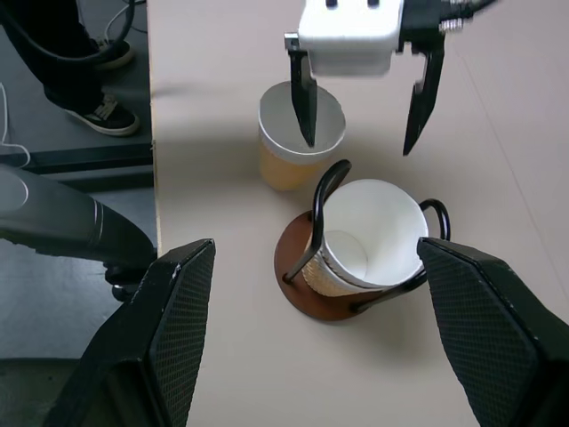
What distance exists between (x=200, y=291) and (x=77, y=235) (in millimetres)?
433

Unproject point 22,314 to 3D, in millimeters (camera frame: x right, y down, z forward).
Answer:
(-662, 260, 892)

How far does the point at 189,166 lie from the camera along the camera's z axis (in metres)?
0.353

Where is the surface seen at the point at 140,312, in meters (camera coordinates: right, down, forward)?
(-0.026, 0.019, 0.065)

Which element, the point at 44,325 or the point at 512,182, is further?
the point at 44,325

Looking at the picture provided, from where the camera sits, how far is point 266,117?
28.8cm

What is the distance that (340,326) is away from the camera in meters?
0.322

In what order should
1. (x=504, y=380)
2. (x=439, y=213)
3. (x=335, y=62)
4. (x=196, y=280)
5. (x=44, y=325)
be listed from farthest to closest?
1. (x=44, y=325)
2. (x=439, y=213)
3. (x=335, y=62)
4. (x=196, y=280)
5. (x=504, y=380)

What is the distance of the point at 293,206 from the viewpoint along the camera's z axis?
0.355m

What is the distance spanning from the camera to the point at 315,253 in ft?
0.742

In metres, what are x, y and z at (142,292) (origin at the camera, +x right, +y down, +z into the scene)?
(-0.028, 0.016, 0.071)

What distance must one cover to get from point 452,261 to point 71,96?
1.099 meters

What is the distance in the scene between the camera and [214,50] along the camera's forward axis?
0.407m

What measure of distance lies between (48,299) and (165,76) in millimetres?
809

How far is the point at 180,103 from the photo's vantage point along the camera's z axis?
37.4 centimetres

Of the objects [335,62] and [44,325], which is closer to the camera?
[335,62]

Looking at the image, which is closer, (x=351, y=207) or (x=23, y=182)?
(x=351, y=207)

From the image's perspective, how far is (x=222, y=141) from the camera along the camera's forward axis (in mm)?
367

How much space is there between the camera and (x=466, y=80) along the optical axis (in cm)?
44.0

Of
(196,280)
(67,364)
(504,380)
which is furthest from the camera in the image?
(67,364)

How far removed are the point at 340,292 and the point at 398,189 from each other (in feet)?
0.292

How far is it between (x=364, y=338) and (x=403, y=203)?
142 millimetres

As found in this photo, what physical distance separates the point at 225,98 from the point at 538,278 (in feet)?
1.267
